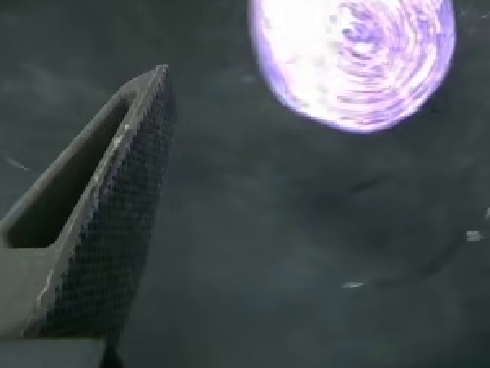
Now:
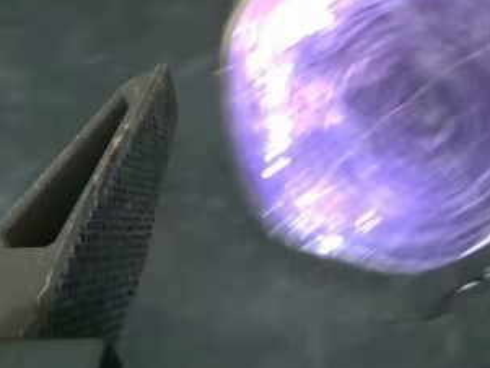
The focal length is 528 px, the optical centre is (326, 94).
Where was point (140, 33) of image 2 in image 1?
[188, 54]
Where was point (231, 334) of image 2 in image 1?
[264, 300]
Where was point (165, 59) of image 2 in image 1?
[205, 72]
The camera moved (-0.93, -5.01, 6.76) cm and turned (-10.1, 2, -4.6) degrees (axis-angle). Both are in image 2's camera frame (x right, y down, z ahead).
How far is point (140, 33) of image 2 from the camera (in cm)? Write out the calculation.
Match in image 1: (188, 54)
Lens distortion: small
With the camera's turn undone = (188, 54) rotated by (10.1, -2, 4.6) degrees = (171, -55)
Disparity in y = -55 − 33 = -88 px
Pixels from centre = -55 − 94 = -149 px
Depth = (focal length × move down − pixels from centre × move ahead) ÷ disparity = (528 × (-5.01) − (-149) × 6.76) ÷ (-88) = (-2645.28 − (-1007.24)) ÷ (-88) = -1638.04 ÷ (-88) = 18.6 cm
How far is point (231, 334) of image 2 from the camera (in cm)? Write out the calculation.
Match in image 1: (264, 300)
Lens distortion: small
With the camera's turn undone = (264, 300) rotated by (10.1, -2, 4.6) degrees = (237, 194)
Disparity in y = 194 − 334 = -140 px
Pixels from centre = 194 − 94 = 100 px
Depth = (focal length × move down − pixels from centre × move ahead) ÷ disparity = (528 × (-5.01) − 100 × 6.76) ÷ (-140) = (-2645.28 − 676) ÷ (-140) = -3321.28 ÷ (-140) = 23.7 cm
